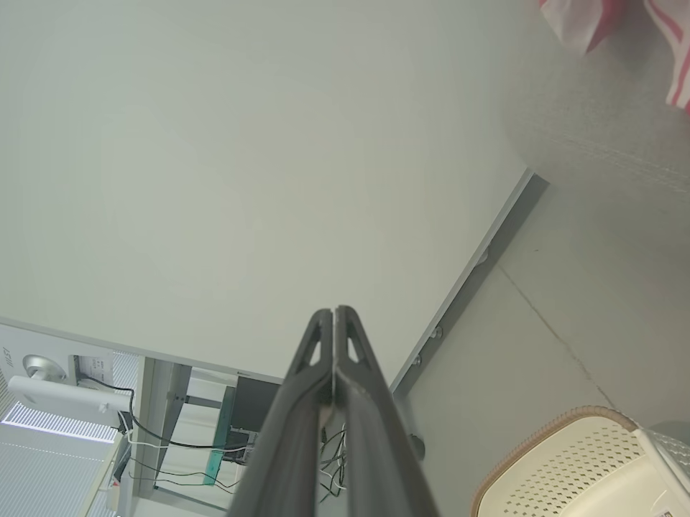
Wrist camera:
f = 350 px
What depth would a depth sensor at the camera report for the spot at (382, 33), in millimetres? 608 mm from the camera.
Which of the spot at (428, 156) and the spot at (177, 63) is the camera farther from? The spot at (428, 156).
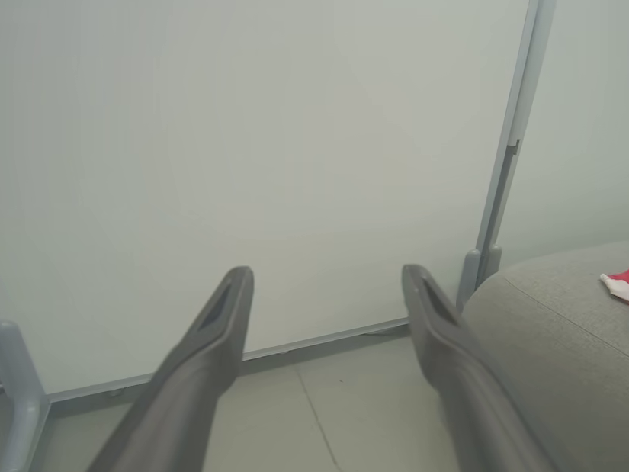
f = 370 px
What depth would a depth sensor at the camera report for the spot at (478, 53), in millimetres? 700 mm from the camera.
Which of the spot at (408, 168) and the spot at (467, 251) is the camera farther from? The spot at (467, 251).
